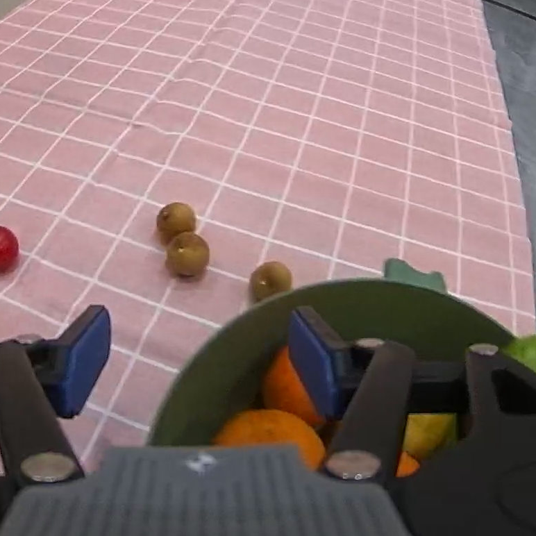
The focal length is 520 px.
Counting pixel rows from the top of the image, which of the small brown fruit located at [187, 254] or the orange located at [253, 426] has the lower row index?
the small brown fruit
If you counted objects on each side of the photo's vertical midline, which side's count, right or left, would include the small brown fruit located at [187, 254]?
left
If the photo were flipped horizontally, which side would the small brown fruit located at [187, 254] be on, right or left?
right
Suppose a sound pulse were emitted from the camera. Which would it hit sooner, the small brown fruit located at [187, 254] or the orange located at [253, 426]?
the orange
